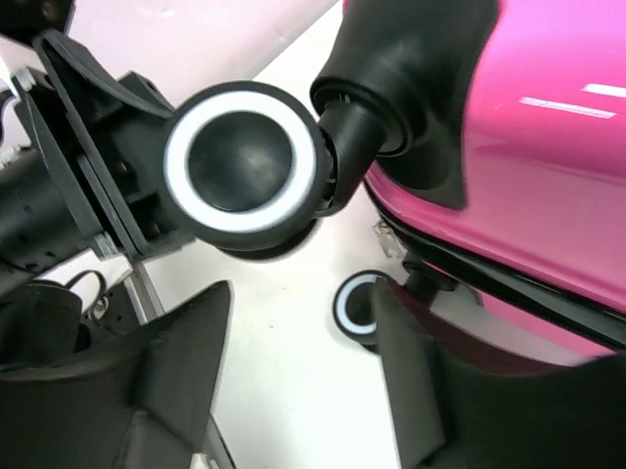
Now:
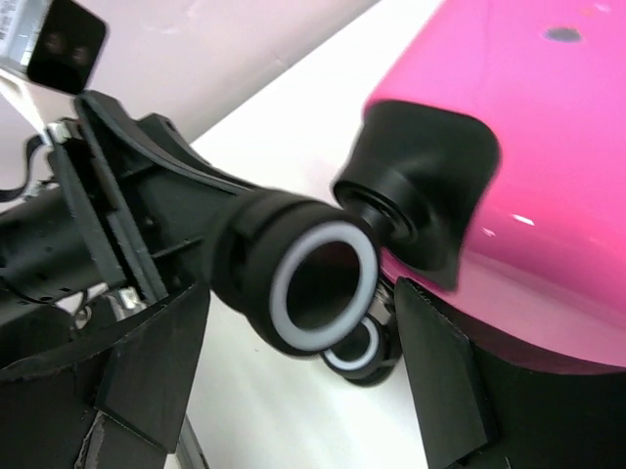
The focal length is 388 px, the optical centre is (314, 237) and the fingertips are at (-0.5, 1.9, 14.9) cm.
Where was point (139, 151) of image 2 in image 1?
[104, 90]
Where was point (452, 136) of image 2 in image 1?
[439, 4]
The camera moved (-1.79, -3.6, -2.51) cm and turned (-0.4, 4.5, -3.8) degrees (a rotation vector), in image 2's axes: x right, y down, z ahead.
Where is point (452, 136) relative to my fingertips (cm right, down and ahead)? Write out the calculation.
Same point in image 1: (439, 4)
Lens distortion: small
Corrected for the turn = (439, 4) rotated by (0.4, -4.5, 3.8) degrees = (421, 13)
Shift in y = 13 − 136 = -123 px
Pixels from centre = 13 − 237 = -224 px
Depth = (focal length × move down − pixels from centre × move ahead) / shift = (388 × (-3.6) − (-224) × (-2.51)) / (-123) = (-1396.8 − 562.24) / (-123) = -1959.04 / (-123) = 15.9 cm
Right of the camera = (x − centre x) × depth / focal length = (452 − 314) × 15.9 / 388 = 5.7 cm
Down from the camera = (y − centre y) × depth / focal length = (136 − 237) × 15.9 / 388 = -4.1 cm
From the fingertips = (right, down, depth) − fingertips = (5.7, -4.1, 15.9) − (-0.5, 1.9, 14.9) = (6.2, -6.0, 1.0) cm
Between the fingers? no
